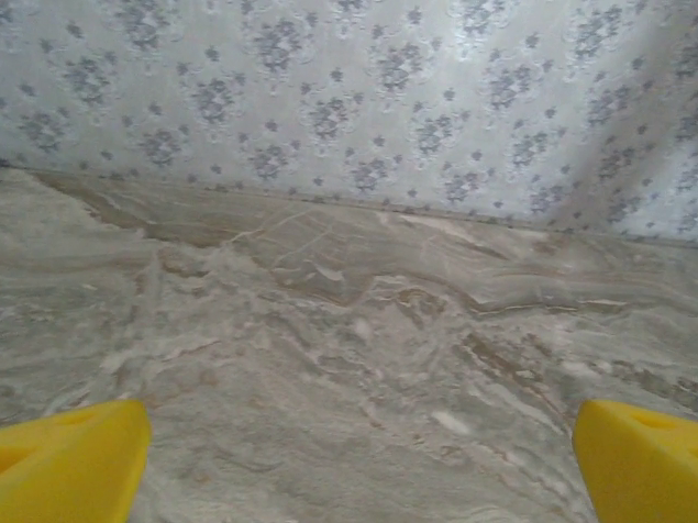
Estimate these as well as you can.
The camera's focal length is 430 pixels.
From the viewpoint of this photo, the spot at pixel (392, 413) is 13.9 inches away.
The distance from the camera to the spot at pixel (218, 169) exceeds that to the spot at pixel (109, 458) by 16.2 inches.
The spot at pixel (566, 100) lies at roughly 17.6 inches from the camera.
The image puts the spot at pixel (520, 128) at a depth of 18.5 inches.
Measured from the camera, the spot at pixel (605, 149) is 19.5 inches away.
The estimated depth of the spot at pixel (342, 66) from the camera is 16.2 inches.
